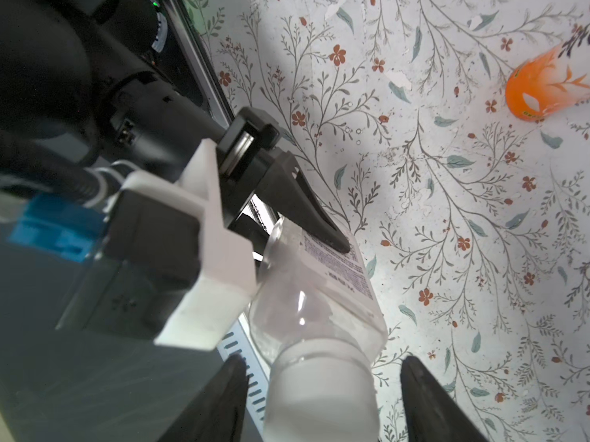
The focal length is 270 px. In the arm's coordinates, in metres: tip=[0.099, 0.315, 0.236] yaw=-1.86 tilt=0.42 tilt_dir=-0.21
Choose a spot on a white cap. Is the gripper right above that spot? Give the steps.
White cap: pixel (322, 415)
Where the gripper would land: (325, 373)
Error right in the image ≈ 0.000 m
Error up in the image ≈ -0.005 m
Image right, in the arm's axes = (cos(yaw), sin(yaw)) = (cos(-1.86), sin(-1.86)) = (-0.285, -0.958)
Image up, in the arm's axes = (-sin(yaw), cos(yaw)) = (0.958, -0.285)
Move = error right × image right + error up × image up = 0.000 × (-0.285, -0.958) + (-0.005) × (0.958, -0.285) = (-0.005, 0.001) m
New position = tip + move = (0.099, 0.315) + (-0.005, 0.001) = (0.094, 0.316) m
Length of the move = √((-0.005)² + 0.001²) = 0.005 m
Lined up (within 0.02 m)? 0.005 < 0.02, so yes
